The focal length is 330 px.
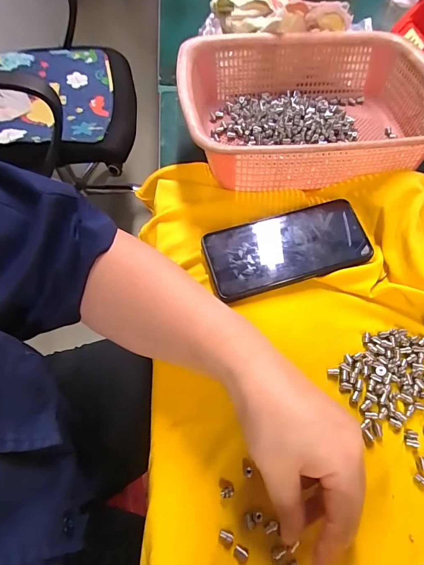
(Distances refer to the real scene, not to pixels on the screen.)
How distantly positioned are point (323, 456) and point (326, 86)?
492 mm

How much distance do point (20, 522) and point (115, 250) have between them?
0.191m

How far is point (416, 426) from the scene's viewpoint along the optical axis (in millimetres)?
239

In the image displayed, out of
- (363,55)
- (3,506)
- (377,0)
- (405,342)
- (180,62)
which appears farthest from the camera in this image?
(377,0)

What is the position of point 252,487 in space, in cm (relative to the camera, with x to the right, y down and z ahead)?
(3.2, 15.6, 22.5)

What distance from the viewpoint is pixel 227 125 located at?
0.447 metres

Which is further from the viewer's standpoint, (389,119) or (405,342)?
(389,119)

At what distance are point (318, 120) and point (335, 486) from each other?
40.4 cm

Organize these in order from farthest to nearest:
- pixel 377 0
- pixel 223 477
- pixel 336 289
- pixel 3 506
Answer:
1. pixel 377 0
2. pixel 336 289
3. pixel 223 477
4. pixel 3 506

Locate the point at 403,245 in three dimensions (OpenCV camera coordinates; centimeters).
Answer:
(19.3, -3.3, 31.2)

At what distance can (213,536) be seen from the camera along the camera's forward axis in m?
0.210

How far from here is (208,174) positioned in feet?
1.340

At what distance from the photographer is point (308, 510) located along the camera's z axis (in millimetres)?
202

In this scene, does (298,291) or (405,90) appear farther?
(405,90)

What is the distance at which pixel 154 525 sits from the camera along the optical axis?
0.221m

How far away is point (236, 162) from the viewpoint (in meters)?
0.353

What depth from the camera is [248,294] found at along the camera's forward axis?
0.318m

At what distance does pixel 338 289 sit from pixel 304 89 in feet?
1.041

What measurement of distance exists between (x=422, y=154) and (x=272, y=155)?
169 mm

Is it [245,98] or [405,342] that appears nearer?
[405,342]

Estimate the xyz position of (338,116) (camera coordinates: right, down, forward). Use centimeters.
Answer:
(16.9, -20.5, 44.1)

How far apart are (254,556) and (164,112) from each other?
51.8 cm

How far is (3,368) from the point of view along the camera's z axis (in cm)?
21.3
